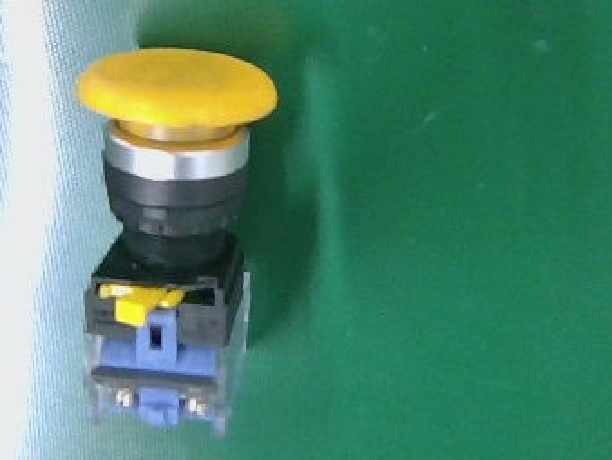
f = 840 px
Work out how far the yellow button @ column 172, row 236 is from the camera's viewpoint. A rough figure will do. Close to 17 centimeters.
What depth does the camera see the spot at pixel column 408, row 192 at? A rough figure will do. 19 centimeters from the camera.
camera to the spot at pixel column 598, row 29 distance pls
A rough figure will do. 17 centimeters.
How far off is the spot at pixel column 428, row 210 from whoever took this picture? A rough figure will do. The camera is 19 centimeters from the spot at pixel column 428, row 210.
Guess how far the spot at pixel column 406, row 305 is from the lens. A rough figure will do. Roughly 20 centimeters.
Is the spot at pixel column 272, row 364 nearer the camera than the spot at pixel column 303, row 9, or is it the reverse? Should be the spot at pixel column 303, row 9.
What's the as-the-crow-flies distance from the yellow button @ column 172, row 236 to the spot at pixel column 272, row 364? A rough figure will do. Straight line: 5 centimeters.
